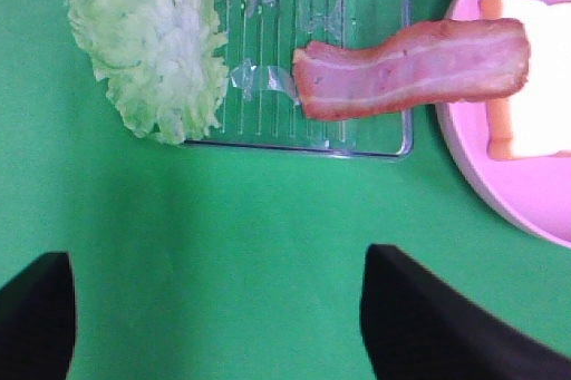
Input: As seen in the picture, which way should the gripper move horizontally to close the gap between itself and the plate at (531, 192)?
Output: Right
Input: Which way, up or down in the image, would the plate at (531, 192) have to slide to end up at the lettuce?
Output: Up
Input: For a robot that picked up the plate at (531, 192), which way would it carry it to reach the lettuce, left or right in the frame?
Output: Left
